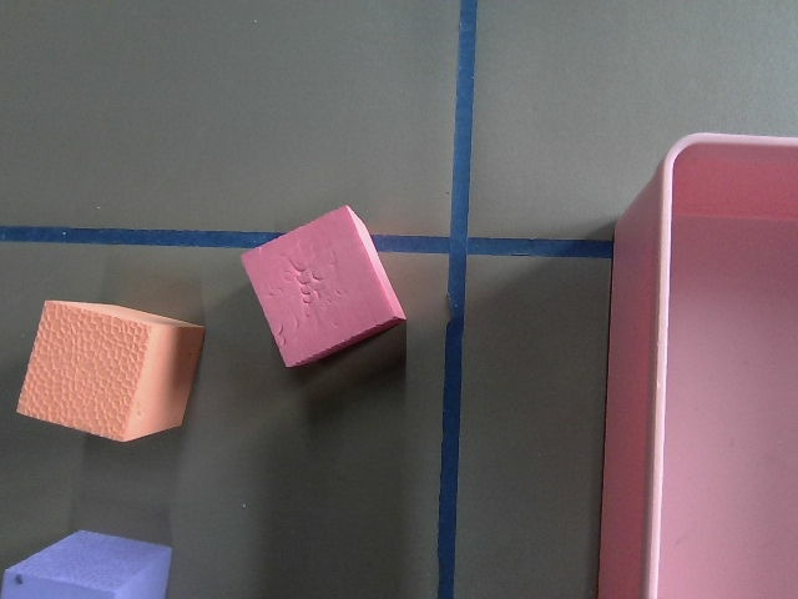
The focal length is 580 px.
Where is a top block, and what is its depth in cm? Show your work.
Location: (319, 280)
Edges: (296, 230), (347, 345)
Span in the image = √((347 - 296)² + (345 - 230)²) = 126 px
True span ≈ 6.2 cm
Depth = focal length · true span / span in the image = 580 · 6.2 / 126 = 28.5 cm
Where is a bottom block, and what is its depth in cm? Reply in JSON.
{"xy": [90, 564], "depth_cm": 30.7}
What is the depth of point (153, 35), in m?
0.362
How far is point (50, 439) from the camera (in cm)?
35.3
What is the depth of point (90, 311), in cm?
29.3
